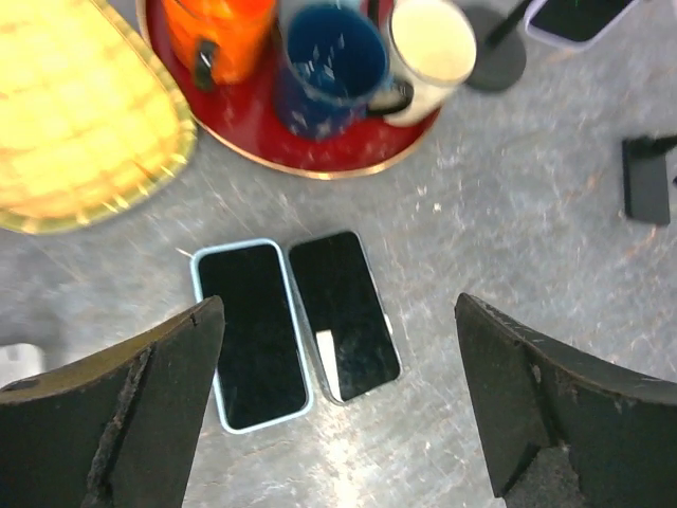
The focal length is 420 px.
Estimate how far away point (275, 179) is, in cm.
38.2
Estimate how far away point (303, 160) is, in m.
0.389
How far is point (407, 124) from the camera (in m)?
0.428
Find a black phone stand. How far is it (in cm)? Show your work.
Pixel: (645, 164)
Edge pixels: (649, 138), (649, 222)
Size in the image = 222 - 138 = 84 px
Physical size ~ 10.9 cm
Depth = focal length * physical size / size in the image = 420 * 10.9 / 84 = 54.5 cm
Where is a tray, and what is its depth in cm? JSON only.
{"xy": [236, 113], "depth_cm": 37.5}
